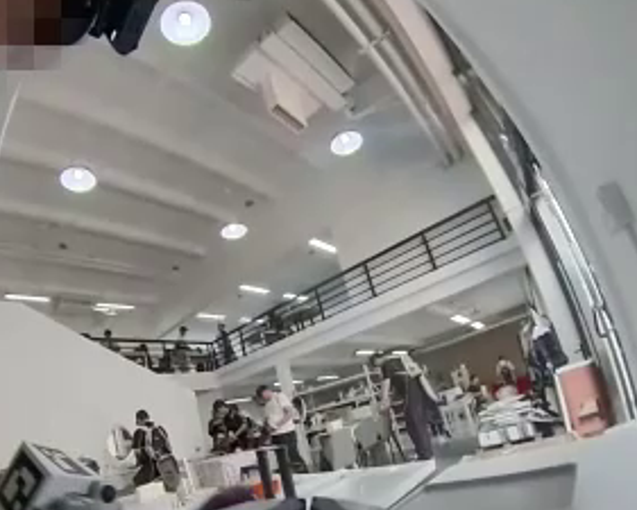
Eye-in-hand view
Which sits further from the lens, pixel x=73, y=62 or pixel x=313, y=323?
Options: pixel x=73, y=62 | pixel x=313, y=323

pixel x=313, y=323

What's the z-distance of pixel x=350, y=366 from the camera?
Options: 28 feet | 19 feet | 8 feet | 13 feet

19 feet

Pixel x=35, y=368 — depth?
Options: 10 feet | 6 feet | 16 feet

10 feet

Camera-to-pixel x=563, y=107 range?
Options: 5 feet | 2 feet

2 feet

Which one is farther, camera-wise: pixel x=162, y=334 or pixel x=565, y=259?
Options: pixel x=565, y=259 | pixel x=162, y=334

pixel x=162, y=334

